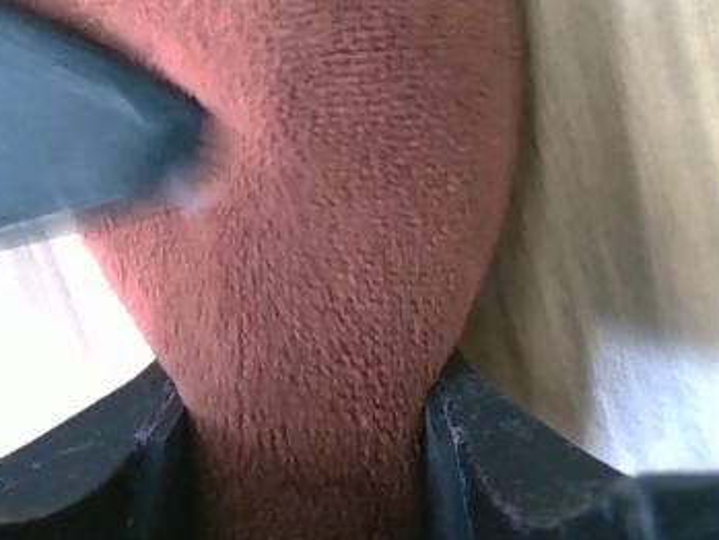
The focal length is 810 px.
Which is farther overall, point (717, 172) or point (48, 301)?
point (48, 301)

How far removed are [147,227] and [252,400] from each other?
0.088 feet

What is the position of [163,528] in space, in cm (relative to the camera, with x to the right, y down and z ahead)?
(-2.2, 2.9, 9.1)

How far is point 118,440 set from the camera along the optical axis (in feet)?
0.289

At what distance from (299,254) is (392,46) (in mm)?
30

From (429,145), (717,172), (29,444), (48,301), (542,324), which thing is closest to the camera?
(29,444)

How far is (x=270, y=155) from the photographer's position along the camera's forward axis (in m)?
0.103

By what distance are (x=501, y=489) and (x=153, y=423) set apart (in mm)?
43

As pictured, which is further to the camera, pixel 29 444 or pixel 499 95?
pixel 499 95

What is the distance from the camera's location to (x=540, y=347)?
0.164 metres

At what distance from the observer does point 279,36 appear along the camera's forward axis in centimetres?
10.0

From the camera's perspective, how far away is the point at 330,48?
10.2cm

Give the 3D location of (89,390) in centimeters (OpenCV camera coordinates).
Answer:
(-8.2, 3.6, 24.5)

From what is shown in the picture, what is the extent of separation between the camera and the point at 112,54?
10.1 cm

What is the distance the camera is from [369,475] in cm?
10.6

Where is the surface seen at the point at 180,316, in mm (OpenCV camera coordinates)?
(-24, 6, 106)

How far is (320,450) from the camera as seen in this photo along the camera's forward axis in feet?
0.341

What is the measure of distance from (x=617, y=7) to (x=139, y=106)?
0.263ft

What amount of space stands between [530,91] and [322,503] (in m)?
0.082

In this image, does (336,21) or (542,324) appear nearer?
(336,21)

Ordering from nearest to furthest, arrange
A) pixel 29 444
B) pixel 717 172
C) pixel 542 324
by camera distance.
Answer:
pixel 29 444
pixel 717 172
pixel 542 324

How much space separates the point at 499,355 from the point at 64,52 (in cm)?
10.7

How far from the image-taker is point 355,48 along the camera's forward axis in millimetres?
103
